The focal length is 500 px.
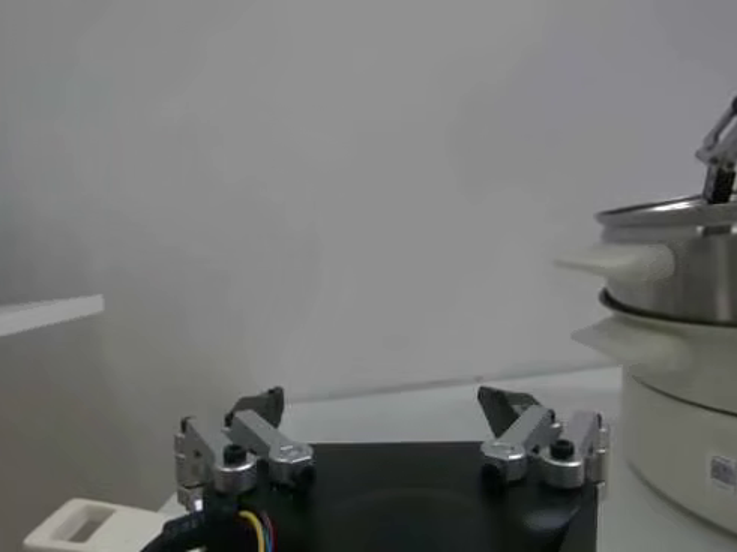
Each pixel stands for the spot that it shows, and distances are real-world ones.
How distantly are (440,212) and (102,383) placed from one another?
569mm

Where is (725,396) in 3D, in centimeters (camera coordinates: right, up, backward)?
(21.3, -7.2, -29.9)

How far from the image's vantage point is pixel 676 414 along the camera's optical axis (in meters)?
0.332

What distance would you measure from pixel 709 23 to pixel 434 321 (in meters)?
0.501

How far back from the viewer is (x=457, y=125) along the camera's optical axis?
65.6 centimetres

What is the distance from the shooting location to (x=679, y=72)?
63.0cm

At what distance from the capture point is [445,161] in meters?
0.664

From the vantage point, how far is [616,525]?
34.7cm

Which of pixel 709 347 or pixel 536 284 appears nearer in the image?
pixel 709 347

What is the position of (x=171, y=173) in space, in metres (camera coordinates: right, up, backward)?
(-0.277, 0.144, -0.688)

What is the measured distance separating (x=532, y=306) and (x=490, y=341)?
7.4 centimetres

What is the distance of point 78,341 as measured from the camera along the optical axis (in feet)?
2.411

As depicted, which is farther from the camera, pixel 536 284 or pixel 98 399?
pixel 98 399

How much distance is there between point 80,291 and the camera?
72.2cm

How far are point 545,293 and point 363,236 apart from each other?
0.260 meters

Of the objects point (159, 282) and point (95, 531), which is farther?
point (159, 282)

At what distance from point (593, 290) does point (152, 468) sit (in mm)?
709

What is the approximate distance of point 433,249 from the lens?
682 millimetres

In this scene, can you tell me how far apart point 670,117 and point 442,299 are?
1.209 feet

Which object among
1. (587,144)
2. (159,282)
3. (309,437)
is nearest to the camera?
(309,437)

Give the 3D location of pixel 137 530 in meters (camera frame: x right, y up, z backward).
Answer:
(-0.130, -0.143, -0.270)

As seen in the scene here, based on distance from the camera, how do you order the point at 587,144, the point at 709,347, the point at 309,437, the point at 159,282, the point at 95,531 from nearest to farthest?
1. the point at 95,531
2. the point at 709,347
3. the point at 309,437
4. the point at 587,144
5. the point at 159,282

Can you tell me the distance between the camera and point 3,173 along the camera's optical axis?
2.308ft
